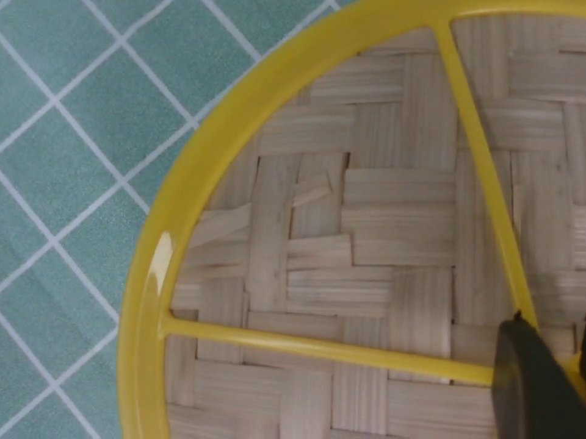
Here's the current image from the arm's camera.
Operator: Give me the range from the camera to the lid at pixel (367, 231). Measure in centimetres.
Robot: 13.8 centimetres.
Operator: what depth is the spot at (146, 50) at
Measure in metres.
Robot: 0.255 metres.
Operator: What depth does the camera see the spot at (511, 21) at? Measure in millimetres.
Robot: 142 millimetres.
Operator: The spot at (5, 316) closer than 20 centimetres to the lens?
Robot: No.
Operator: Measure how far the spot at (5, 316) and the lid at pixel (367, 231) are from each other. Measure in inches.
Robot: 7.6 inches.
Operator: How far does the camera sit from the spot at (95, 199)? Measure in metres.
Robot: 0.254 metres.
